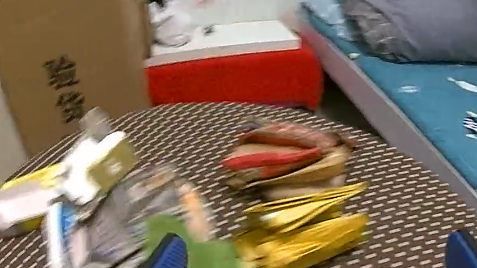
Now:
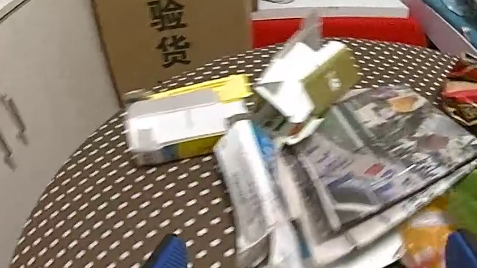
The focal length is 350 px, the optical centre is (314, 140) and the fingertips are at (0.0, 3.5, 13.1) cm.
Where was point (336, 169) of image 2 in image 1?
[101, 239]
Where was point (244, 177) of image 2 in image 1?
[50, 250]
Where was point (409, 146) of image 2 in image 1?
[140, 217]
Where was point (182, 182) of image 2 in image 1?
[28, 250]
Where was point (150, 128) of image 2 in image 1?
[1, 212]
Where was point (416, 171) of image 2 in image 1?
[133, 237]
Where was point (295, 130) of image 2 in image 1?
[86, 208]
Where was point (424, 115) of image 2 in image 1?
[162, 190]
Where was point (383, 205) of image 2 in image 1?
[113, 263]
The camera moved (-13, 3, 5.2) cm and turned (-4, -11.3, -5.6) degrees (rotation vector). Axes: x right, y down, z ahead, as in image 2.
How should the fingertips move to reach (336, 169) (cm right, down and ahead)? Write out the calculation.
Match in image 1: (101, 239)
Lens distortion: too large to triangulate
Depth by eye ~ 19.2 cm
Right of the camera = (x - centre x) * depth / focal length = (336 - 314) * 19.2 / 350 = 1.2 cm
Down from the camera = (y - centre y) * depth / focal length = (169 - 140) * 19.2 / 350 = 1.6 cm
Offset = (right, down, depth) - fingertips = (1.2, 1.6, 19.2) - (0.0, 3.5, 13.1) = (1.2, -1.9, 6.1) cm
If I closed now, would that point be between the fingertips? no
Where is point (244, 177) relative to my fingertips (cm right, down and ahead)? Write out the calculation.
Match in image 1: (50, 250)
Lens distortion: too large to triangulate
Depth by eye ~ 19.8 cm
Right of the camera = (x - centre x) * depth / focal length = (244 - 314) * 19.8 / 350 = -4.0 cm
Down from the camera = (y - centre y) * depth / focal length = (177 - 140) * 19.8 / 350 = 2.1 cm
Offset = (right, down, depth) - fingertips = (-4.0, 2.1, 19.8) - (0.0, 3.5, 13.1) = (-4.0, -1.4, 6.7) cm
If I closed now, would that point be between the fingertips? no
